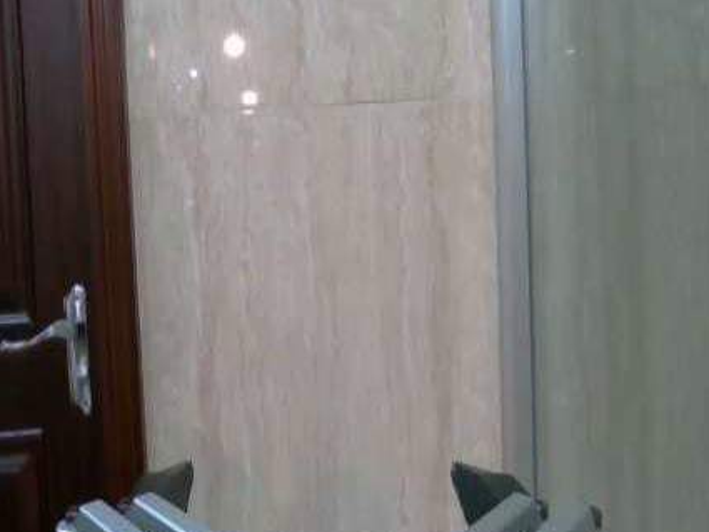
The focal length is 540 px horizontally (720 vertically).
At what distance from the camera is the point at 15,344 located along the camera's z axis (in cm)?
78.0

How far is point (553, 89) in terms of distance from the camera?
0.754 metres

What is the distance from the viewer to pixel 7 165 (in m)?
0.779

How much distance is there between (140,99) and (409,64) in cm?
37.1

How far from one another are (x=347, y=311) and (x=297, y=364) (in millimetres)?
90

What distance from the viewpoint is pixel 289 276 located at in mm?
745

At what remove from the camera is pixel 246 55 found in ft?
2.412

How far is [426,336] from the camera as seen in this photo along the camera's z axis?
30.38 inches

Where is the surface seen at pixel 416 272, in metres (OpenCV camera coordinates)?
(0.085, 0.008, 0.769)

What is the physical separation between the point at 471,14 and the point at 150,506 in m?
0.737

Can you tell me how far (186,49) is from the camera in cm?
72.3

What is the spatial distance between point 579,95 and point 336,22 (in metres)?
0.335

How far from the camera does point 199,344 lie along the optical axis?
2.387 ft

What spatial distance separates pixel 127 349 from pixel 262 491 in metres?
0.239

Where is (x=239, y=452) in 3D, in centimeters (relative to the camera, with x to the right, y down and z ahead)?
(-16.2, 19.7, 73.6)

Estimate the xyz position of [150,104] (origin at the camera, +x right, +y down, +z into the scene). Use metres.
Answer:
(-0.278, -0.166, 0.716)

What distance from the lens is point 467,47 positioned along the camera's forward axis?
77.6 cm

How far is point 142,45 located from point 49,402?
0.436 meters
